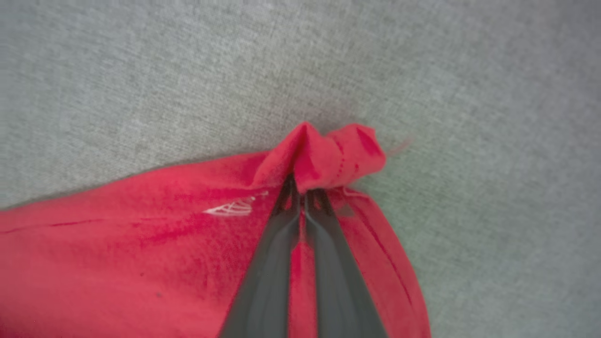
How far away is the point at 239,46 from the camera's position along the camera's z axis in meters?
0.070

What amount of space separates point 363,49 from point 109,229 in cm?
11.3

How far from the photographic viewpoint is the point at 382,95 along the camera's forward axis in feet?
0.254

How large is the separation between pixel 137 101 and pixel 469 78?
4.43 inches

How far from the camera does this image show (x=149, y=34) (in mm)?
68

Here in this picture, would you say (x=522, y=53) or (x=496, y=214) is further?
(x=496, y=214)

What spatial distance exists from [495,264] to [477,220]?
3.1 cm

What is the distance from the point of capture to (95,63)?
6.9 centimetres

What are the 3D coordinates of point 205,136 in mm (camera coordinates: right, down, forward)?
(-32, -10, 79)

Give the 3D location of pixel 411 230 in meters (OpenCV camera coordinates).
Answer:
(0.048, 0.028, 0.098)

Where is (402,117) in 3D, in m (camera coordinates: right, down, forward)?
(0.036, -0.017, 0.080)

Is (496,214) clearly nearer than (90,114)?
No

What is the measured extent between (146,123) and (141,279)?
67 millimetres

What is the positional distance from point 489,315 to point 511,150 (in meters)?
0.098

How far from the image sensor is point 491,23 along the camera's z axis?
72 millimetres

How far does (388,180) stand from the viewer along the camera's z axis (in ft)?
0.289

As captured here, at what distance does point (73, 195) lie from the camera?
0.083 m

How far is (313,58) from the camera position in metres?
0.073

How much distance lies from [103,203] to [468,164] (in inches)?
5.51

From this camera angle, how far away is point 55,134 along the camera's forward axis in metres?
0.076
